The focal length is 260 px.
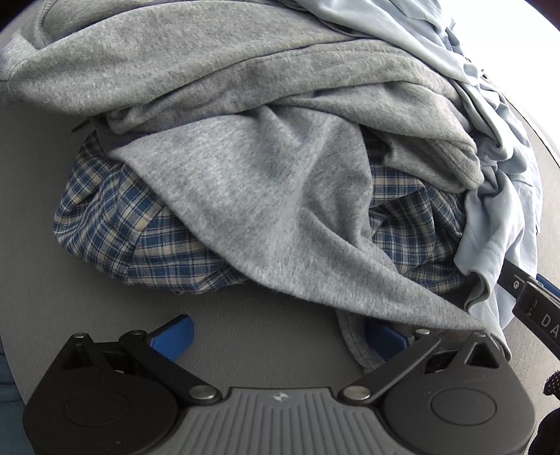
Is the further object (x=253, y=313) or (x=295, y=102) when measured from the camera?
(x=253, y=313)

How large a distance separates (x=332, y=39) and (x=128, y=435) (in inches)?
6.62

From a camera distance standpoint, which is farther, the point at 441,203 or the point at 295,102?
the point at 441,203

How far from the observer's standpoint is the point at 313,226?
0.117 meters

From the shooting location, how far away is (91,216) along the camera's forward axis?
3.89 inches

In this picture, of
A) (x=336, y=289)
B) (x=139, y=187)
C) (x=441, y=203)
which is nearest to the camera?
(x=139, y=187)

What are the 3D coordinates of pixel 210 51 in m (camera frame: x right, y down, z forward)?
(-0.030, -0.090, 0.087)

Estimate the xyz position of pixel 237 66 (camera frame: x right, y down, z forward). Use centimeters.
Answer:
(-1.8, -8.2, 9.1)

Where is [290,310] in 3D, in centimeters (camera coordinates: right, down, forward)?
(0.6, 3.2, 14.8)

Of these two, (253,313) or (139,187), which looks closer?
(139,187)

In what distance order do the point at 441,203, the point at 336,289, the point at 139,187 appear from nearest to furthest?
the point at 139,187 < the point at 336,289 < the point at 441,203

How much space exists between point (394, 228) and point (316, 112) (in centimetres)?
8.4

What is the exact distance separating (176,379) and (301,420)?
0.121ft

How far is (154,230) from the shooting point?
0.305 ft

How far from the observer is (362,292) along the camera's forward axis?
11.3 centimetres

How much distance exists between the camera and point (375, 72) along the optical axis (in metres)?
0.097

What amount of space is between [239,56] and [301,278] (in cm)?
10.2

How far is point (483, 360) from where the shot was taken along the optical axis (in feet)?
0.227

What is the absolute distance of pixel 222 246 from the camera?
9.4 centimetres

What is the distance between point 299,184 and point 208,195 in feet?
0.116

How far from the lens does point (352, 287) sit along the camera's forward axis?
114 mm

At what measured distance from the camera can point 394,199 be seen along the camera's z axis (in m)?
0.130
